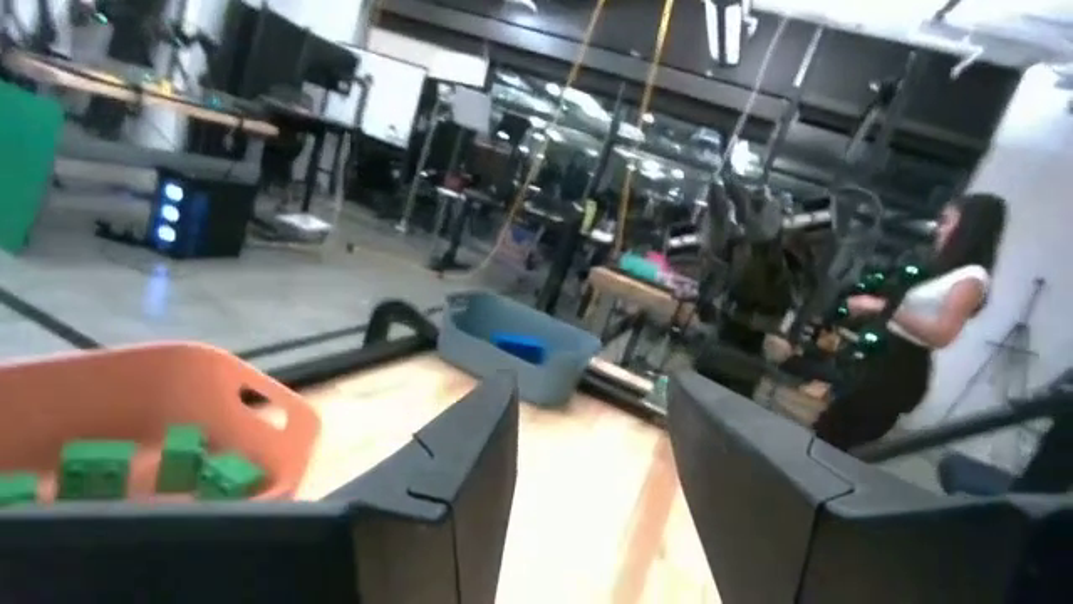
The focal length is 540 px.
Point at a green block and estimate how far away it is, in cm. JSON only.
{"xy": [228, 479], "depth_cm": 32.9}
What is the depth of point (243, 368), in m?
0.371
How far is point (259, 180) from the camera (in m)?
3.702
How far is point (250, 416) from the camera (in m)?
0.367
